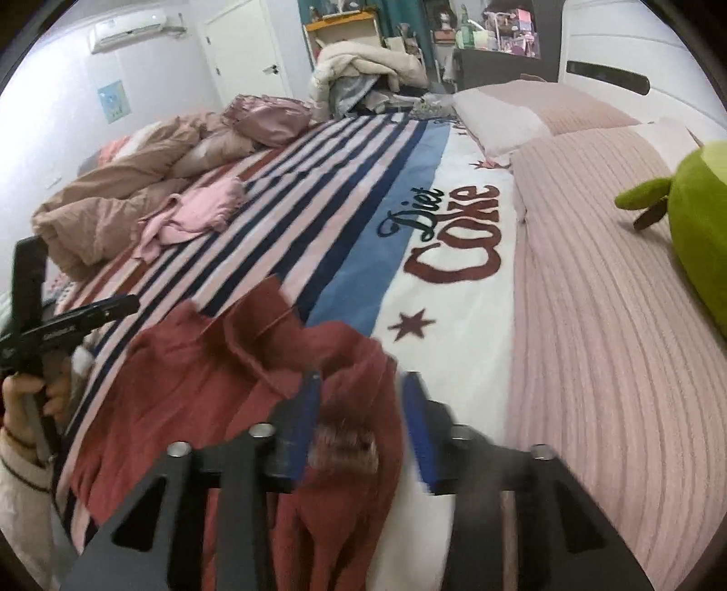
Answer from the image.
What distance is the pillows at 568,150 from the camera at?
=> 25.5 cm.
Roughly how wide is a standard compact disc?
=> About 12 centimetres
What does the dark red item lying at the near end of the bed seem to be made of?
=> Soft fabric
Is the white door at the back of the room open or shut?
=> The white door looks shut.
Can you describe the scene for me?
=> A gripper's two dark jaws reach over a bed with a striped cover, where a dark red piece of clothing lies crumpled. Pillows and a round green object are on the right, and bunched-up bedding is on the left. At the left edge a hand holds another black device, and a white door and a wall air conditioner are in the background.
